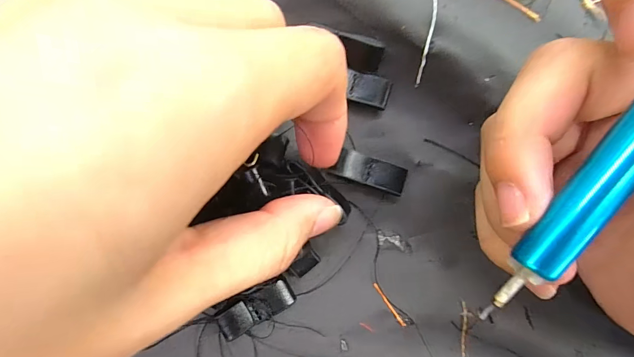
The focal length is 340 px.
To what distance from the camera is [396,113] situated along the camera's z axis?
0.129m

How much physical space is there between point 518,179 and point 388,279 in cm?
6.2

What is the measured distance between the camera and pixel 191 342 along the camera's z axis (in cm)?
12.1

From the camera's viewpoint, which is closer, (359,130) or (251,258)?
(251,258)

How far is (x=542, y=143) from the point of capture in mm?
85

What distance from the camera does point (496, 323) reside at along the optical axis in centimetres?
13.2

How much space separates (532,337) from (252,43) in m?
0.148

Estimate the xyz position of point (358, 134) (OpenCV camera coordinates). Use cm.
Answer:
(1.5, -1.6, 12.8)

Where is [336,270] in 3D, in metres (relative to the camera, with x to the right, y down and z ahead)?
(0.007, 0.034, 0.126)

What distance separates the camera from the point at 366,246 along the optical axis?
5.02 inches

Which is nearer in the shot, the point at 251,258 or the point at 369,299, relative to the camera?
the point at 251,258

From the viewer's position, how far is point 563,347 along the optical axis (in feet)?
0.451

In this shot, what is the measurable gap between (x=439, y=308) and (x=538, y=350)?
4.3 cm

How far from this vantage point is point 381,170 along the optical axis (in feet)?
0.409

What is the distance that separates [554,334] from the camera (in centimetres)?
13.6

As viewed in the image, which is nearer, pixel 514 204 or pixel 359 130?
pixel 514 204

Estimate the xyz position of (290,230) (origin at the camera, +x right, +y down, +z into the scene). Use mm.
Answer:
(-7, 13, 85)

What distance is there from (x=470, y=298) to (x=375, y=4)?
0.110 m

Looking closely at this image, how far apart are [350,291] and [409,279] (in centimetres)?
2.3

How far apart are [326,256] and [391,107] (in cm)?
6.0

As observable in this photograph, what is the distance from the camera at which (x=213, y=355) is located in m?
0.123
